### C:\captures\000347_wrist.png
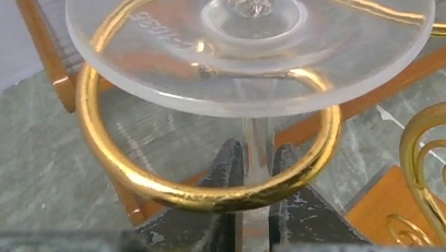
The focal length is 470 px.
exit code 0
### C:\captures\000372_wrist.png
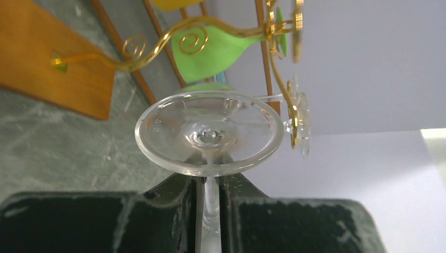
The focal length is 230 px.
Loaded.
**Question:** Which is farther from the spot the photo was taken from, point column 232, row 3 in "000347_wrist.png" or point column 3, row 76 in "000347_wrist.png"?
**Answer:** point column 3, row 76 in "000347_wrist.png"

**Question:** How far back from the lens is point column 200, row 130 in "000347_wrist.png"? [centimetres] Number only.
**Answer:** 48.6

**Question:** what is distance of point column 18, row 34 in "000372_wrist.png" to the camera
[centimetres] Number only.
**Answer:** 27.2

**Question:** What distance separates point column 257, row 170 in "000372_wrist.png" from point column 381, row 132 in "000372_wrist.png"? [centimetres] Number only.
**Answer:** 56.3

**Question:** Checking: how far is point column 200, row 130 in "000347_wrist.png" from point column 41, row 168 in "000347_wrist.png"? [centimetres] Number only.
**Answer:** 15.4

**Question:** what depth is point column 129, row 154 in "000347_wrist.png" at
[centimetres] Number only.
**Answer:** 47.7

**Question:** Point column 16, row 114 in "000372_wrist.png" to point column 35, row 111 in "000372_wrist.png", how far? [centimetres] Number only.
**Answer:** 2.3

